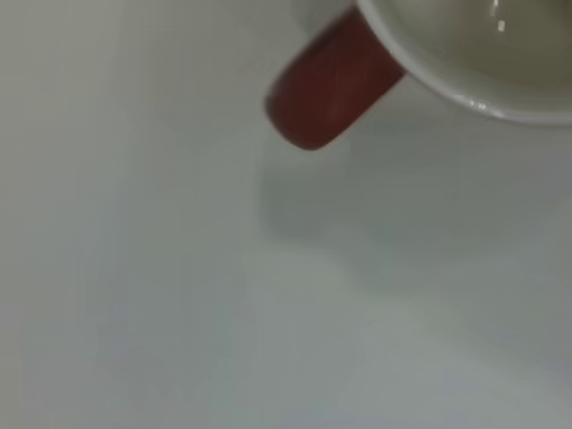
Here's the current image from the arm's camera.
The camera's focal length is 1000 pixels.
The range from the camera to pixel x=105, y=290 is 33.5 centimeters.
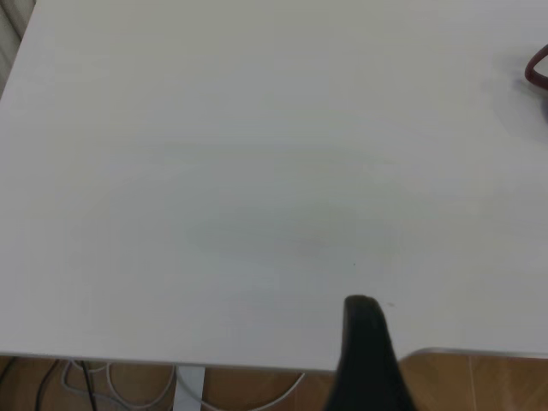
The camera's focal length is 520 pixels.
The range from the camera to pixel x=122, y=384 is 128.4 centimeters.
